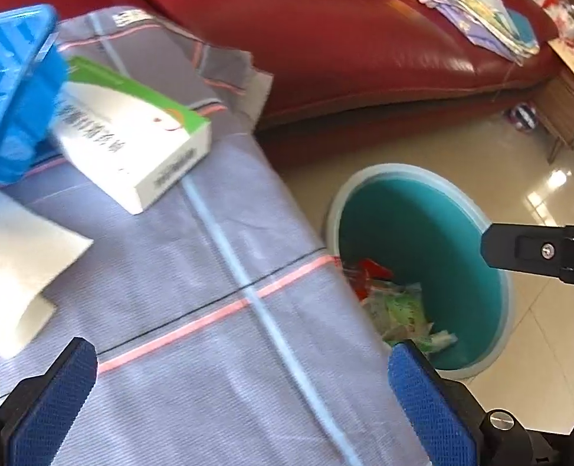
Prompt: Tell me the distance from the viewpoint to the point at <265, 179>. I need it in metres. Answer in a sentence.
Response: The photo places the point at <265, 179> at a depth of 0.255 m.

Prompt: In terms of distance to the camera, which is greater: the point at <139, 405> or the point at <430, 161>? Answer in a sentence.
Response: Between the point at <430, 161> and the point at <139, 405>, the one that lies farther from the camera is the point at <430, 161>.

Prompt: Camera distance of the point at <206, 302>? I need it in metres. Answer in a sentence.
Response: The point at <206, 302> lies at roughly 0.199 m from the camera.

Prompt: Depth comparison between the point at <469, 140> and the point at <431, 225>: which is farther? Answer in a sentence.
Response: In terms of distance to the camera, between the point at <469, 140> and the point at <431, 225> the larger belongs to the point at <469, 140>.

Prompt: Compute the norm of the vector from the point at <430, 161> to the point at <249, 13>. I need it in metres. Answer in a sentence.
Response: The straight-line distance between the point at <430, 161> and the point at <249, 13> is 0.821 m.

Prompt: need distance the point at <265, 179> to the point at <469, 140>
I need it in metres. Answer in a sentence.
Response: The segment joining the point at <265, 179> and the point at <469, 140> has a length of 1.330 m.

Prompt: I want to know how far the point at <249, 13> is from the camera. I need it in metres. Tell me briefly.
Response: The depth of the point at <249, 13> is 0.534 m.

